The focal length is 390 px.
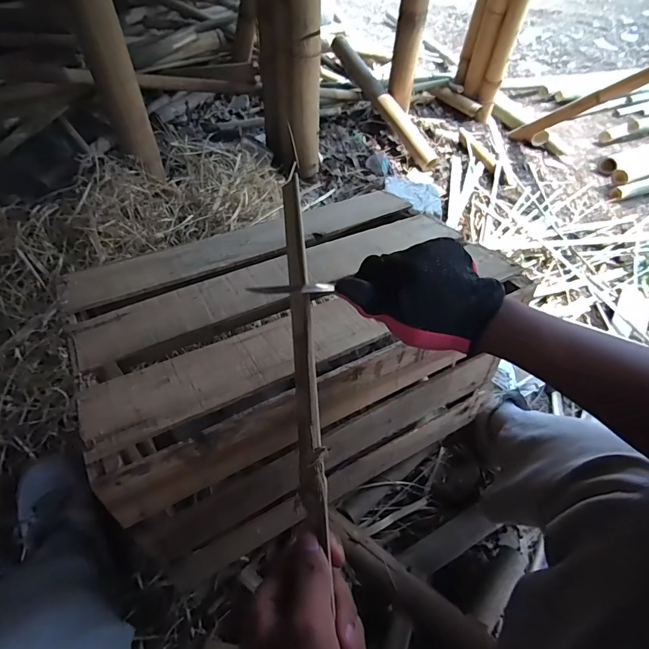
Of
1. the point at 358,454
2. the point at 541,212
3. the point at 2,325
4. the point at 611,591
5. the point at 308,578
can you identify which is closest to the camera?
the point at 308,578

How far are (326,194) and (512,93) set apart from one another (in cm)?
164.6

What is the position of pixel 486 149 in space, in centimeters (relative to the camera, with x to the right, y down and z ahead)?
(68.0, -73.6, 165.2)

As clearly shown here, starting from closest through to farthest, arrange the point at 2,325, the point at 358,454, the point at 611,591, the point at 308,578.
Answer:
the point at 308,578, the point at 611,591, the point at 358,454, the point at 2,325

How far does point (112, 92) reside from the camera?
963 mm

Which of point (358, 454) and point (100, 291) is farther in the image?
point (358, 454)

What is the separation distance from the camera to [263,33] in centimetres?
122.0

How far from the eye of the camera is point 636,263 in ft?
4.25

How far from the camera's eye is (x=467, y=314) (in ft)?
1.10

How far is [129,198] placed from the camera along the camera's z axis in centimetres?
102.0

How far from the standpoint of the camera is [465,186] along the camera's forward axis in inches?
59.19

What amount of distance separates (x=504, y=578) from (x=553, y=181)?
1505 millimetres

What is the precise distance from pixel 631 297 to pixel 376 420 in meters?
1.05

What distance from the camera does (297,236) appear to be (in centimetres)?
37.8

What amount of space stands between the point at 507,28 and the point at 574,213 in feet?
2.61

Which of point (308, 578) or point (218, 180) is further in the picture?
point (218, 180)

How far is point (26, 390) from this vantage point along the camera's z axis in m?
0.80

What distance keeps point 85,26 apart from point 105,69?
0.08 metres

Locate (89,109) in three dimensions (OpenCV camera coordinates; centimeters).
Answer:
(-82.3, -75.1, 137.5)

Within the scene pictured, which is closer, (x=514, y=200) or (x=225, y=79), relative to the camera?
(x=225, y=79)

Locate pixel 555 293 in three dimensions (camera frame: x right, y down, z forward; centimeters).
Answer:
(69.0, -9.4, 117.3)

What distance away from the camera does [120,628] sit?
0.44 m

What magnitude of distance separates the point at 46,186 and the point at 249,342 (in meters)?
1.11
